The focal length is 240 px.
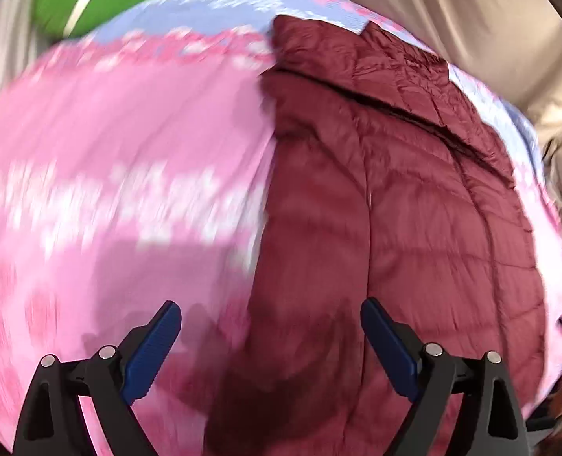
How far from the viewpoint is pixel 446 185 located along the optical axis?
21.6 cm

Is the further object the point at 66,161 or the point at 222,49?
the point at 222,49

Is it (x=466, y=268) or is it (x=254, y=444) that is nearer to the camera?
(x=254, y=444)

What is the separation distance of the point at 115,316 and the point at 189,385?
60 millimetres

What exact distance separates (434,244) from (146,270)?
0.693ft

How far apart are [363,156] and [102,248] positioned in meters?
0.21

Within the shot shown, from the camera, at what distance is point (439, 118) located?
248 mm

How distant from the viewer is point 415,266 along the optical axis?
0.16 m

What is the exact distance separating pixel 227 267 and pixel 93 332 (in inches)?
3.86

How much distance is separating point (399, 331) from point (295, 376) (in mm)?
65

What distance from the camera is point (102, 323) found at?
0.11m

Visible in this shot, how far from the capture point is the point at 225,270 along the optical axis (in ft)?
0.48

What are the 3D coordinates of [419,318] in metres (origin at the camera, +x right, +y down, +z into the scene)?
(0.100, 0.063, 0.144)

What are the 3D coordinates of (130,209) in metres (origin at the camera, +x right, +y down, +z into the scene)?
(-0.104, -0.014, 0.145)

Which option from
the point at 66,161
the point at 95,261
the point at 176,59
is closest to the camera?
the point at 95,261

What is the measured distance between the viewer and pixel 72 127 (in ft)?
0.54

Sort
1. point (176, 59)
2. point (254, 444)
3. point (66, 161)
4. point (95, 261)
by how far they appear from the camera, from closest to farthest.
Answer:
point (254, 444) → point (95, 261) → point (66, 161) → point (176, 59)

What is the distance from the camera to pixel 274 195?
161 millimetres

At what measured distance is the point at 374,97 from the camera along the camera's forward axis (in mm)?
235

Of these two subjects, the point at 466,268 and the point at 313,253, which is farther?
the point at 466,268

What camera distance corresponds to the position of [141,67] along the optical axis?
226 millimetres

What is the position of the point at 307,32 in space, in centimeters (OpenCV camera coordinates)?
(4.9, -32.9, 30.8)

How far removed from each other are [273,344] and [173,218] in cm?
10.2
